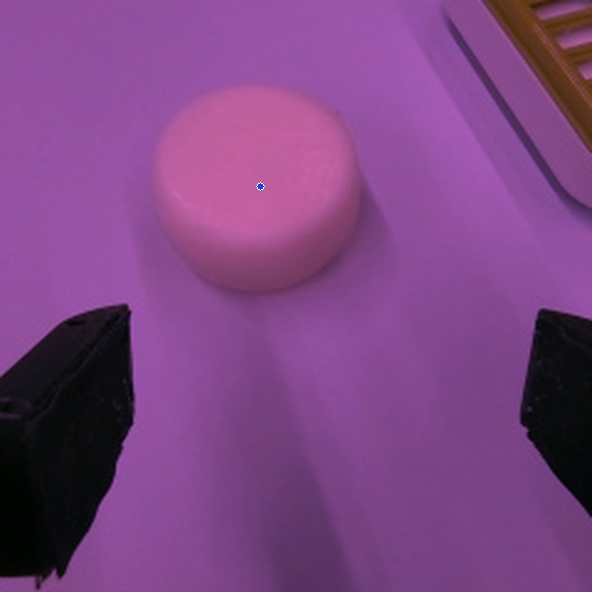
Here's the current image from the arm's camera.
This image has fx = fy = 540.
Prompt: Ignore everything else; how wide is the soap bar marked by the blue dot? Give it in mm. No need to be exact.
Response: Approx. 62 millimeters

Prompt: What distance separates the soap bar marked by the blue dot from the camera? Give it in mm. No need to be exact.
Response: Approx. 153 millimeters

